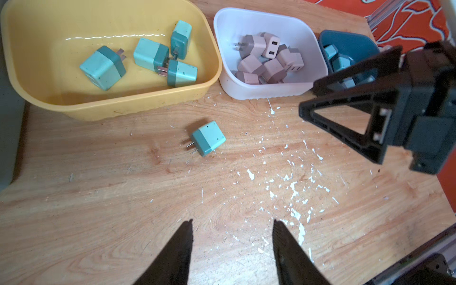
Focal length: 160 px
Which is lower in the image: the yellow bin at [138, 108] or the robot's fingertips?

the robot's fingertips

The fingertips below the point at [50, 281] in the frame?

no

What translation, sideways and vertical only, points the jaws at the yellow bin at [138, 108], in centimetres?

left: 13.7, up: 1.7

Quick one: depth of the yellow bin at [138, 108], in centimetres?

23.9

